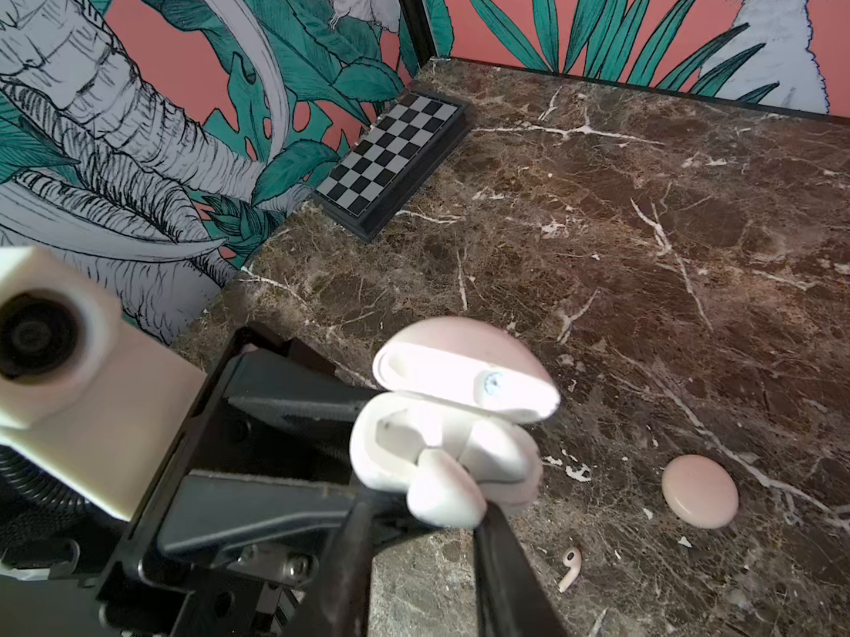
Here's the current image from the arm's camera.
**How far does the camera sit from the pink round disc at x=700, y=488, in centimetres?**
30.4 centimetres

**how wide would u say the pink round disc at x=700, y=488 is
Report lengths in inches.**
2.0 inches

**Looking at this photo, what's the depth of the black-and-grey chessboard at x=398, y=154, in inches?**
23.3 inches

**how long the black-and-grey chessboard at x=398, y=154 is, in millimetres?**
248 millimetres

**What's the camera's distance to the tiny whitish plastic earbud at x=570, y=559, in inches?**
12.9 inches

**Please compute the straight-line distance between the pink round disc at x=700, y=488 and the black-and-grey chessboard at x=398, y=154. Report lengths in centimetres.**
50.9 centimetres

